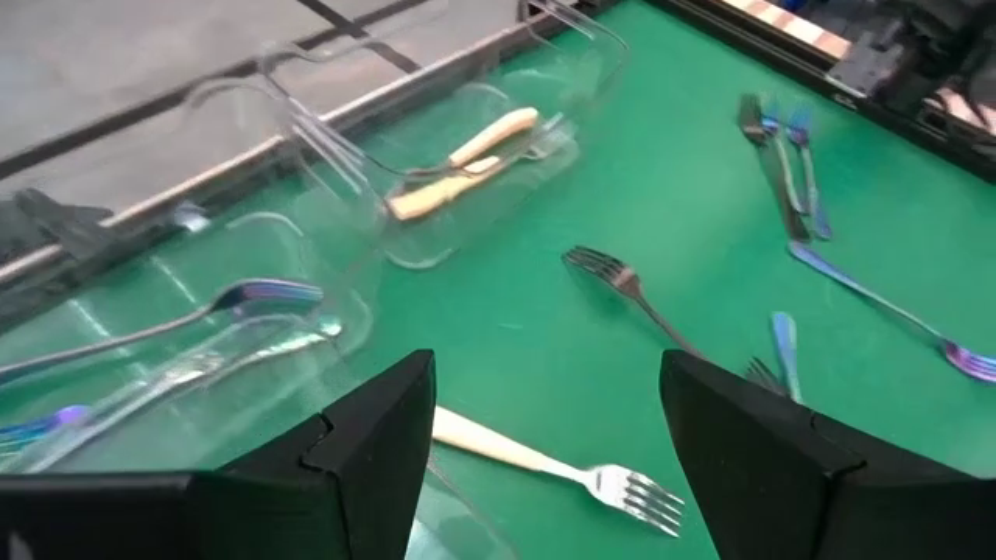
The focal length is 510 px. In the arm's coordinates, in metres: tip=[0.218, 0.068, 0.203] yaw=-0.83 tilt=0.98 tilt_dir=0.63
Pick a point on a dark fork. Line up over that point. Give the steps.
Dark fork: pixel (593, 262)
Spot straight below the gripper: (460, 538)
Error right in the image ≈ 0.095 m
Error up in the image ≈ 0.200 m
Image right, in the arm's axes = (cos(yaw), sin(yaw)) = (cos(-0.83), sin(-0.83)) = (0.675, -0.738)
Image up, in the arm's axes = (-sin(yaw), cos(yaw)) = (0.738, 0.675)
Move = error right × image right + error up × image up = 0.095 × (0.675, -0.738) + 0.200 × (0.738, 0.675) = (0.212, 0.065) m
Goal = tip + move = (0.218, 0.068) + (0.212, 0.065) = (0.430, 0.133) m
Distance to move = √(0.212² + 0.065²) = 0.222 m
Lined up before moving (within 0.02 m)? 0.222 ≥ 0.02, so no
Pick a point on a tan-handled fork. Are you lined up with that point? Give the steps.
Tan-handled fork: pixel (620, 487)
Spot straight below the gripper: (460, 538)
Error right in the image ≈ 0.089 m
Error up in the image ≈ 0.026 m
Image right, in the arm's axes = (cos(yaw), sin(yaw)) = (cos(-0.83), sin(-0.83)) = (0.675, -0.738)
Image up, in the arm's axes = (-sin(yaw), cos(yaw)) = (0.738, 0.675)
Move = error right × image right + error up × image up = 0.089 × (0.675, -0.738) + 0.026 × (0.738, 0.675) = (0.079, -0.048) m
Goal = tip + move = (0.218, 0.068) + (0.079, -0.048) = (0.297, 0.020) m
Distance to move = √(0.079² + (-0.048)²) = 0.092 m
Lined up (within 0.02 m)? 0.092 ≥ 0.02, so no
